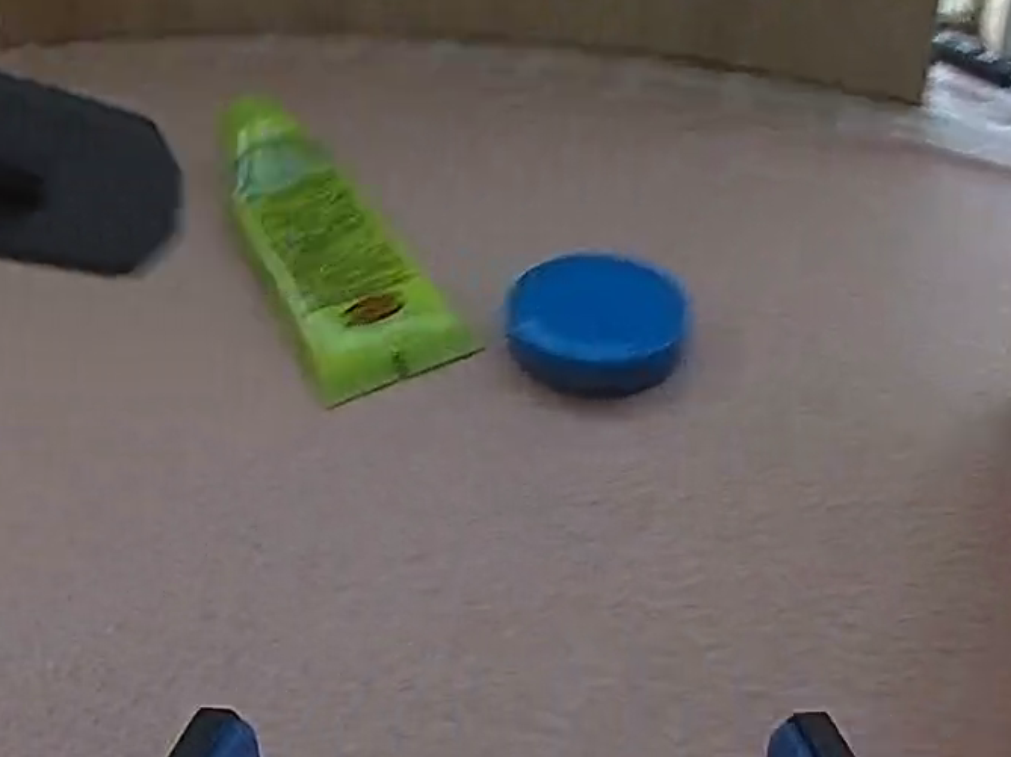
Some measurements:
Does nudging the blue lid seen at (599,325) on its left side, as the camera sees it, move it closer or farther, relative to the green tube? Farther.
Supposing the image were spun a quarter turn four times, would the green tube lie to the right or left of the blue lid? Left.
